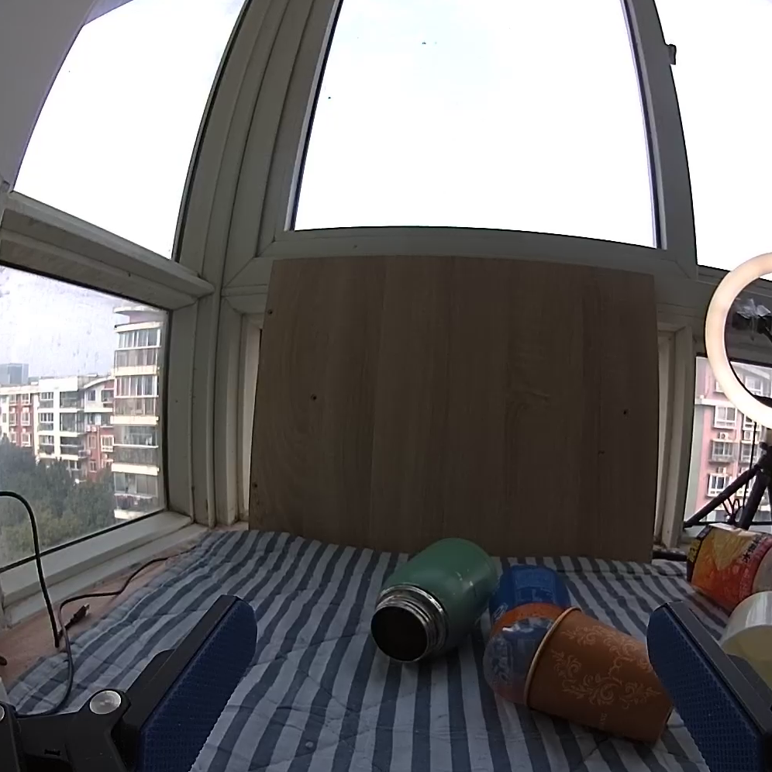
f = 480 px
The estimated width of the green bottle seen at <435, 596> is 7.1 centimeters.
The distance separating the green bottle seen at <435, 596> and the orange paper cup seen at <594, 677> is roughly 12.9 centimeters.
